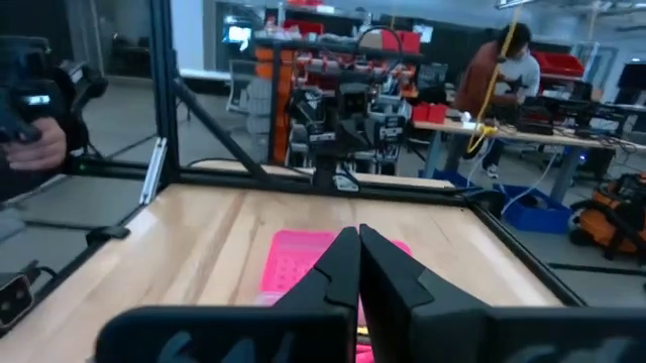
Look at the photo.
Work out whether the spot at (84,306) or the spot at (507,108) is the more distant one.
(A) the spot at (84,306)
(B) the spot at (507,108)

(B) the spot at (507,108)

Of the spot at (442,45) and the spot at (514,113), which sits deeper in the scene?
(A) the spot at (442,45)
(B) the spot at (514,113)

(A) the spot at (442,45)

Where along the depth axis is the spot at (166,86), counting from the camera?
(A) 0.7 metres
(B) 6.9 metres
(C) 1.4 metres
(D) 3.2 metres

(A) 0.7 metres

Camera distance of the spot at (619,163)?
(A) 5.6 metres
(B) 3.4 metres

(B) 3.4 metres

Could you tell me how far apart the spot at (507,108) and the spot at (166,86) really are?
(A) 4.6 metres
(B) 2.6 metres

(B) 2.6 metres

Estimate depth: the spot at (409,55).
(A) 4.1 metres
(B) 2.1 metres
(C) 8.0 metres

(B) 2.1 metres

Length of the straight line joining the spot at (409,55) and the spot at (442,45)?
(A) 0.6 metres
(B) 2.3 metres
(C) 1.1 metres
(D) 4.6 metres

(B) 2.3 metres

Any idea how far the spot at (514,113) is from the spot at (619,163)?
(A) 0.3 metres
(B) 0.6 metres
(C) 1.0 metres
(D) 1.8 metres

(D) 1.8 metres

